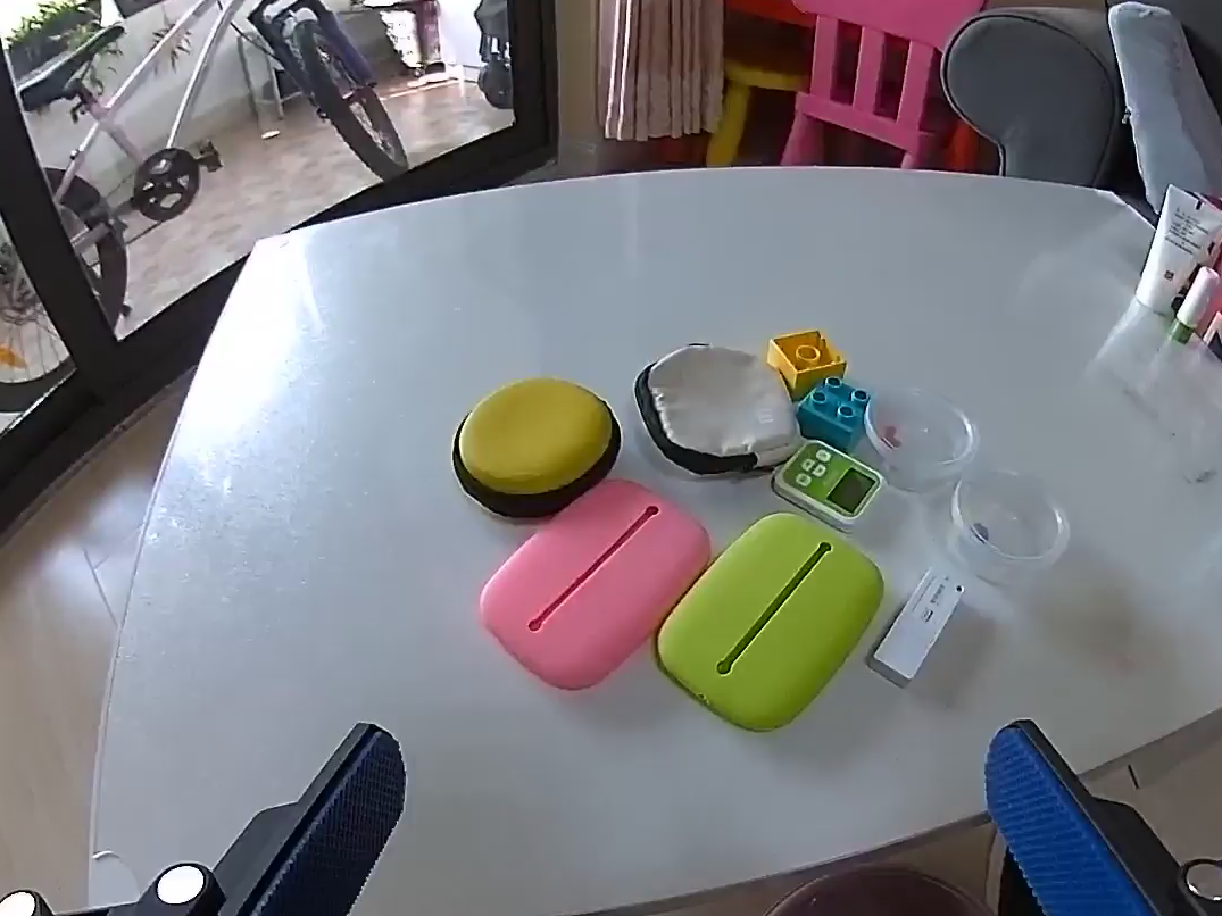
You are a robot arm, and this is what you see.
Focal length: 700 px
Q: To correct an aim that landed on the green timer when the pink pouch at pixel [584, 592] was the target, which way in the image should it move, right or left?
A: left
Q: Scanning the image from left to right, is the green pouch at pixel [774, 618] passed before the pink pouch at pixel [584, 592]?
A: no
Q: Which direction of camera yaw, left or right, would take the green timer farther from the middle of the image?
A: left
